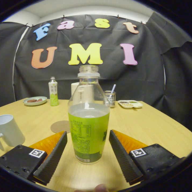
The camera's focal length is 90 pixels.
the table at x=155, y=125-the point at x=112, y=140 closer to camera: The point at x=112, y=140.
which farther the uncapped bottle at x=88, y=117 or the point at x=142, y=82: The point at x=142, y=82.
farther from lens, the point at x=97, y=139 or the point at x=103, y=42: The point at x=103, y=42.
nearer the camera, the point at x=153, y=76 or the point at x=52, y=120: The point at x=52, y=120.
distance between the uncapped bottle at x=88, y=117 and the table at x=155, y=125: 34 centimeters.
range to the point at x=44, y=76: 75 centimeters.
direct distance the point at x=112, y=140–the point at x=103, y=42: 93 centimeters.
